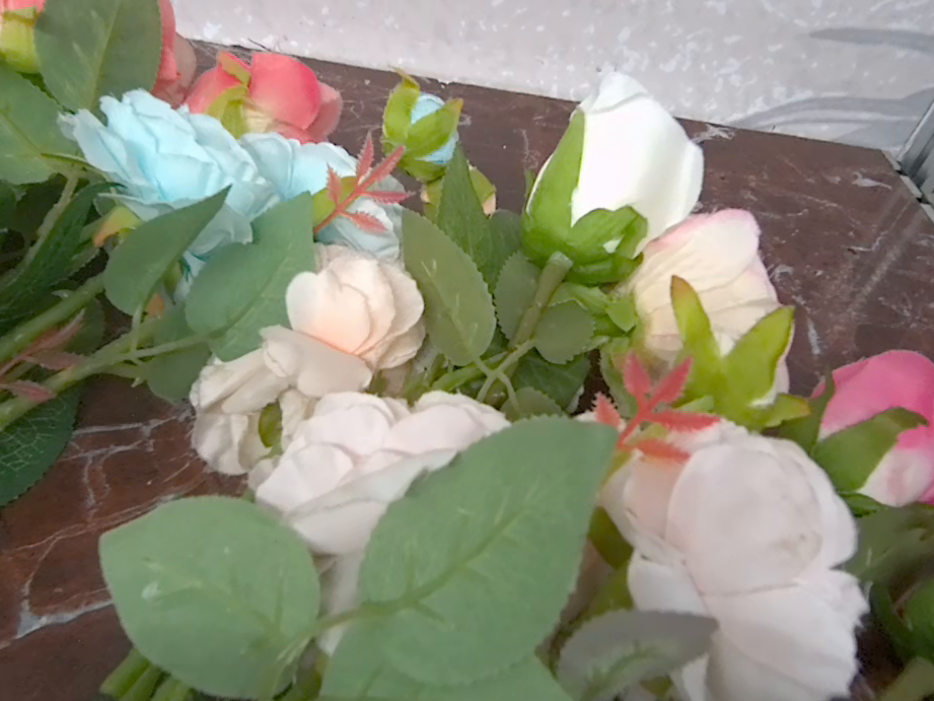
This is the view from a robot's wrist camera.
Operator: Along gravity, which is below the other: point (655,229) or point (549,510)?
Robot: Point (655,229) is lower.
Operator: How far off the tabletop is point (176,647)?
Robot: It's 55 millimeters up.
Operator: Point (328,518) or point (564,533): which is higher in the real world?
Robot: It's point (564,533).
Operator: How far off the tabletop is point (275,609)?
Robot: Its height is 63 millimeters.
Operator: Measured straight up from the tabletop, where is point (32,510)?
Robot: Its height is 0 millimeters.
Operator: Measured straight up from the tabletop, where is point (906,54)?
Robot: It's 41 millimeters up.
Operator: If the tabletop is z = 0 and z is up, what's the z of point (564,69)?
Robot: It's 0 millimeters up.
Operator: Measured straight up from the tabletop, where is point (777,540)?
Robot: Its height is 83 millimeters.
